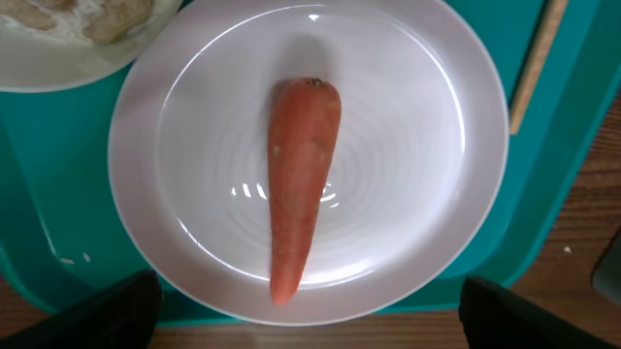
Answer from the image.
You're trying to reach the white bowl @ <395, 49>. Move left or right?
right
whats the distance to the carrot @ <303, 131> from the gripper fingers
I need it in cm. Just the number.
6.2
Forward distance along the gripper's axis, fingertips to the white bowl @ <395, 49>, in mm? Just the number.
81
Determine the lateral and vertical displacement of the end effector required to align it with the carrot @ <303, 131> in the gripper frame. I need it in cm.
left: 0.3 and up: 3.1
